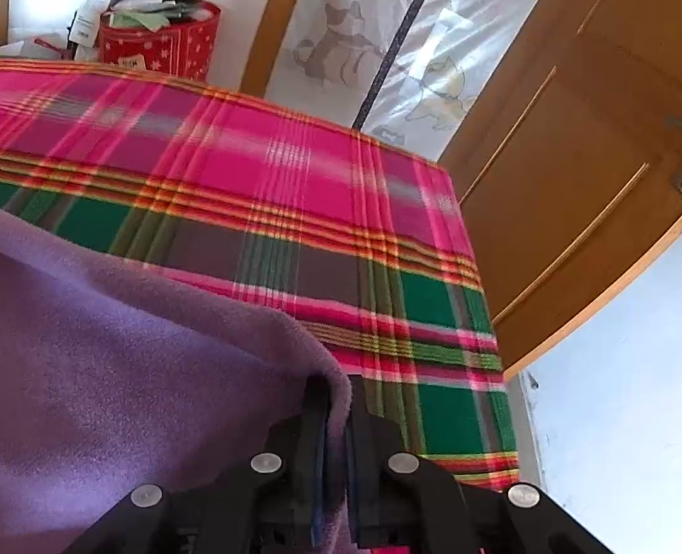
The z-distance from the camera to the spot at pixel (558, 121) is 33 inches.
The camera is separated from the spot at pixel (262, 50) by 39 inches.
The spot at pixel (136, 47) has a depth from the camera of 28 inches.
